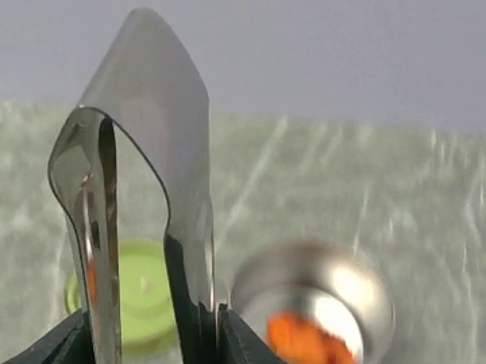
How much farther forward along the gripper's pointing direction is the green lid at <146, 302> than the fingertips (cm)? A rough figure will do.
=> 17cm
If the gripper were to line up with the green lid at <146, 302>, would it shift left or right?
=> Left
